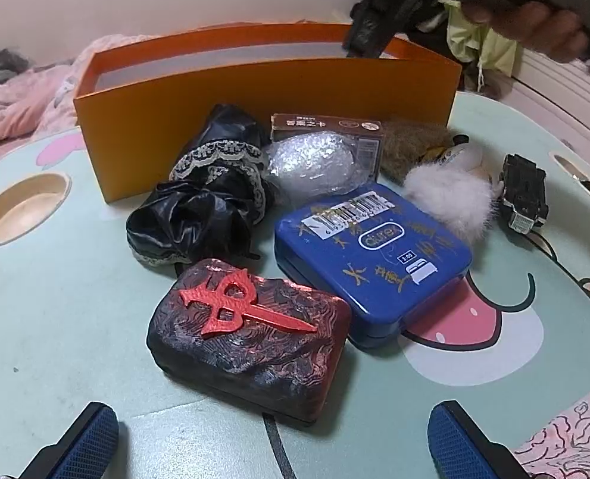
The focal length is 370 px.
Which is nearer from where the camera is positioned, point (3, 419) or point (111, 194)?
point (3, 419)

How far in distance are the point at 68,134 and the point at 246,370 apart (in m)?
0.286

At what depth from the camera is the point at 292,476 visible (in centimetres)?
8.7

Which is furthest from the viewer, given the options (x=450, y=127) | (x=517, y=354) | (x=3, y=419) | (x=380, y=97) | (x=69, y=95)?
(x=69, y=95)

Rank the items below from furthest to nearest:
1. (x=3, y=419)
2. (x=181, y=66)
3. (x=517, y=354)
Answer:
(x=181, y=66)
(x=517, y=354)
(x=3, y=419)

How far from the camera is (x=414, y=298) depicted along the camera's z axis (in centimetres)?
11.2

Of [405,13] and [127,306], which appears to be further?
[405,13]

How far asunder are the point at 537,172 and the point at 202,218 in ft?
0.618

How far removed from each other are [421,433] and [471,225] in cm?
8.5

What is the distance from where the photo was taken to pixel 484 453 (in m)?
0.066

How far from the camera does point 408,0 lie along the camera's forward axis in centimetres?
14.8

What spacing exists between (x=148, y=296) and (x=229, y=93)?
10.0 cm

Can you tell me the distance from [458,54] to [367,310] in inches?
47.72

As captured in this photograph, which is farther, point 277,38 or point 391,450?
point 277,38

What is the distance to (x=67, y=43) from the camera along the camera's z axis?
1058 millimetres

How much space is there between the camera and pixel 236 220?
0.428 feet

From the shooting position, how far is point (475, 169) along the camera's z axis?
165mm

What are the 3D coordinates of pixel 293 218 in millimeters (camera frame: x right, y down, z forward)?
(-1, -8, 133)

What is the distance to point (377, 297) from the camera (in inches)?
4.36

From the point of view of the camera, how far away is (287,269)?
13.6cm

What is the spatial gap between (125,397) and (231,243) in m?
0.066

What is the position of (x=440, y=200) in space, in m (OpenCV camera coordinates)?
(0.060, -0.017, 0.144)

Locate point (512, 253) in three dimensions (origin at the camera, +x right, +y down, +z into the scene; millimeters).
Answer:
(111, 3, 164)
